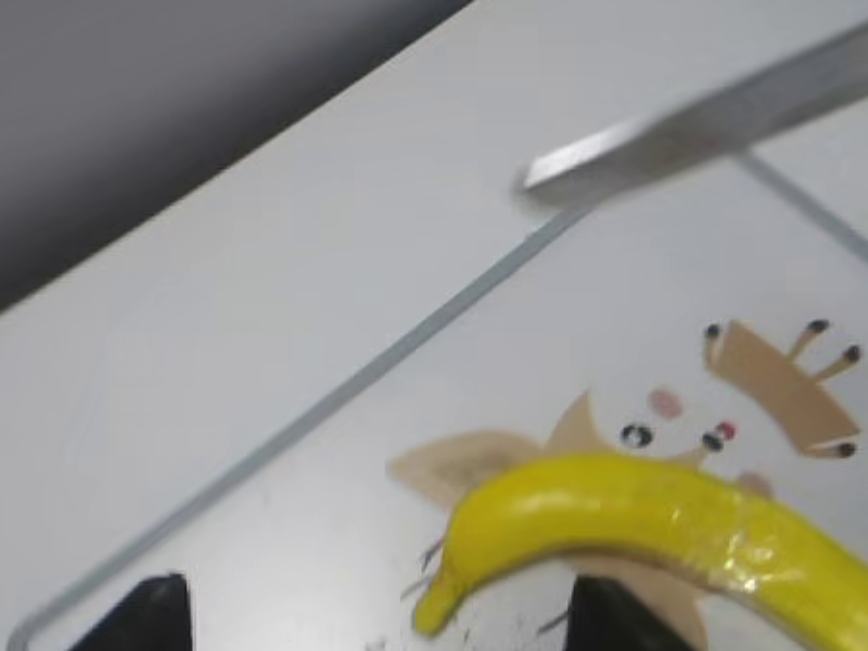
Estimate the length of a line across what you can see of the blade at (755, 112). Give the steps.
Actual size ~ 3.0 cm
Endpoints: (741, 78), (766, 137)
Size in pixels = sqrt((766 - 741)**2 + (137 - 78)**2) = 64 px
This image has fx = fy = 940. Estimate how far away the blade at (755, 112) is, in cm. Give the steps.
Depth = focal length * actual size / size in pixels = 940 * 3.0 / 64 = 44.1 cm
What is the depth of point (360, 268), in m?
0.414
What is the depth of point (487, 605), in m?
0.344
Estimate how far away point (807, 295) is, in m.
0.383
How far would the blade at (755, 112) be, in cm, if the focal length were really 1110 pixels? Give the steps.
Depth = focal length * actual size / size in pixels = 1110 * 3.0 / 64 = 52.0 cm
